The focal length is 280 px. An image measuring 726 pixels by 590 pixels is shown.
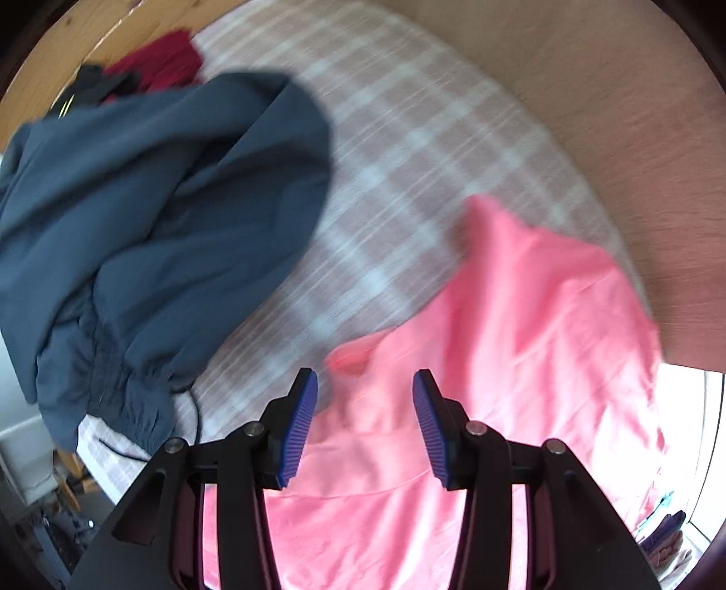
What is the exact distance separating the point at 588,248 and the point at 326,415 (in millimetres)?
225

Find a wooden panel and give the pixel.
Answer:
[612,113]

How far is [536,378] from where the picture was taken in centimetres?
16.2

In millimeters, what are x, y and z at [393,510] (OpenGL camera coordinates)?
(25, -159, -171)

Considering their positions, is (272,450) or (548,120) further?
(548,120)

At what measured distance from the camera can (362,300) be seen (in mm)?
169

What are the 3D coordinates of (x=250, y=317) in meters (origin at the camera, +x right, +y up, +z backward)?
(-0.073, -0.009, -0.176)

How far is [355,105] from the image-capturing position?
0.162 metres

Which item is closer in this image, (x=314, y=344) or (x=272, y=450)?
(x=272, y=450)

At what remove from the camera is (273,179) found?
156 millimetres

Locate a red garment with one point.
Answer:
[159,59]

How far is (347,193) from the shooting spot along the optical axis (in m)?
0.166

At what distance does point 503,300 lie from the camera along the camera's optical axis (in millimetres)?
161

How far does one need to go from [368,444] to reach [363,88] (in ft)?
0.831

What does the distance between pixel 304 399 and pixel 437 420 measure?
0.046 m

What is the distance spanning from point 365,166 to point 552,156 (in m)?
0.146

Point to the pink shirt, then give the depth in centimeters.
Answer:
(499,363), 16.2 centimeters

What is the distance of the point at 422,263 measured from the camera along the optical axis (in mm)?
165

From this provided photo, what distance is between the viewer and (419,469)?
167 millimetres
